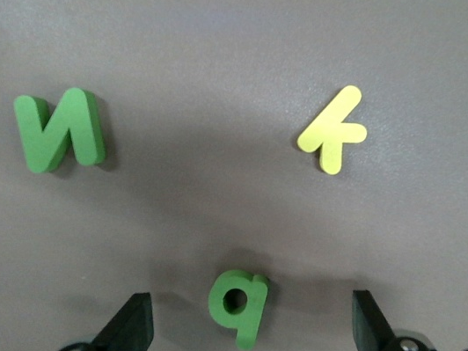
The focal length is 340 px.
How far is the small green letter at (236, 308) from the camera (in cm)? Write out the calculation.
True span ~ 2.3 cm
Opposite edges: (209, 302), (261, 315)
Apparent span = sqrt((261 - 209)**2 + (315 - 302)**2) = 54 px
Distance = focal length * true span / apparent span = 340 * 2.3 / 54 = 14.5 cm
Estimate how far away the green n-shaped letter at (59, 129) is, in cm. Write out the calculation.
True span ~ 3.1 cm
Opposite edges: (21, 135), (100, 123)
Apparent span = sqrt((100 - 21)**2 + (135 - 123)**2) = 80 px
Distance = focal length * true span / apparent span = 340 * 3.1 / 80 = 13.2 cm
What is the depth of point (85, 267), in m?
0.148
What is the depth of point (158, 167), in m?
0.145
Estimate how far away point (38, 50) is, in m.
0.139
